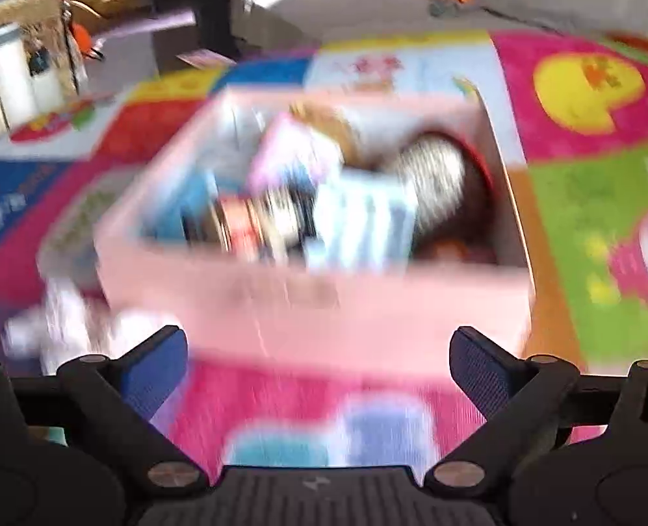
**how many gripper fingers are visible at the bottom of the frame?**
Two

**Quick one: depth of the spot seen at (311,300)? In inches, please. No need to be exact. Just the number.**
8

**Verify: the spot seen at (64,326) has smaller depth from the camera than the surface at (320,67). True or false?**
true

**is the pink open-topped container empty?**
No, it has items in it

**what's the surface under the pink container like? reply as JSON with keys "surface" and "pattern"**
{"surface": "soft-looking mat or cloth", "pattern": "multicoloured patches with cartoon shapes"}

